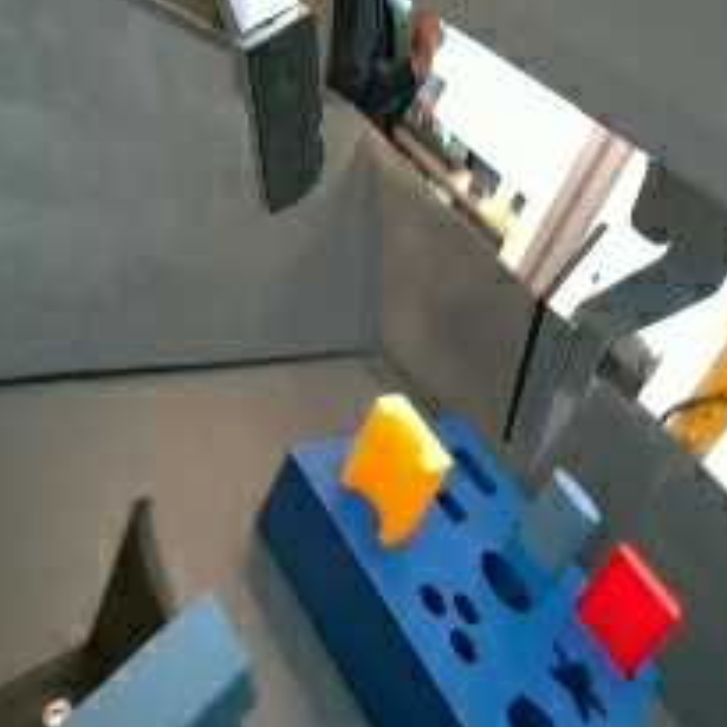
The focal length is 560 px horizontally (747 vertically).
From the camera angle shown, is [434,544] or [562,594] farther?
[562,594]

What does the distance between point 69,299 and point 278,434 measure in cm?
16.5

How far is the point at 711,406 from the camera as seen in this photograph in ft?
1.759

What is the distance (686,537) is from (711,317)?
0.303 m

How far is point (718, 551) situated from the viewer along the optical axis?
481 mm

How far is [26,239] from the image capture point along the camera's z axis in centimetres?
33.9

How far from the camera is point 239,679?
0.566 feet

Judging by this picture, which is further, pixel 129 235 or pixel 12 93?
pixel 129 235

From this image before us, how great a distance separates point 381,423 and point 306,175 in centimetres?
18.6

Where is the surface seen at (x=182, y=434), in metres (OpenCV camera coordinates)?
(-0.124, 0.037, 0.381)

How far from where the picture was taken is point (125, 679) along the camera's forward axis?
16.7 cm

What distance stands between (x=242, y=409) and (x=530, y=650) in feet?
0.815

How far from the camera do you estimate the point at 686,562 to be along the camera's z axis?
1.614 ft

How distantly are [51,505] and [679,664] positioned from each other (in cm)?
51.5

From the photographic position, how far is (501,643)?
33.4 cm

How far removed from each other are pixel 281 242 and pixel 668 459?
39.5 centimetres

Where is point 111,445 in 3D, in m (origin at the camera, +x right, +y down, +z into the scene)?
(-0.155, 0.038, 0.340)

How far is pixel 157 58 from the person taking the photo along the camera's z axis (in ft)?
1.416

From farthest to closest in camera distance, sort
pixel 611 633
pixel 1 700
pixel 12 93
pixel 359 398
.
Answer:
pixel 359 398, pixel 611 633, pixel 12 93, pixel 1 700

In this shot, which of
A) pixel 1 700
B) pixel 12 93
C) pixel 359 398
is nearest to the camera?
pixel 1 700

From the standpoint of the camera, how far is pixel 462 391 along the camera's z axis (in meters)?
0.600

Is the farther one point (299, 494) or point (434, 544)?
point (434, 544)

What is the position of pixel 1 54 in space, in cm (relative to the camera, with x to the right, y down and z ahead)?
(-21.6, -13.8, 33.8)
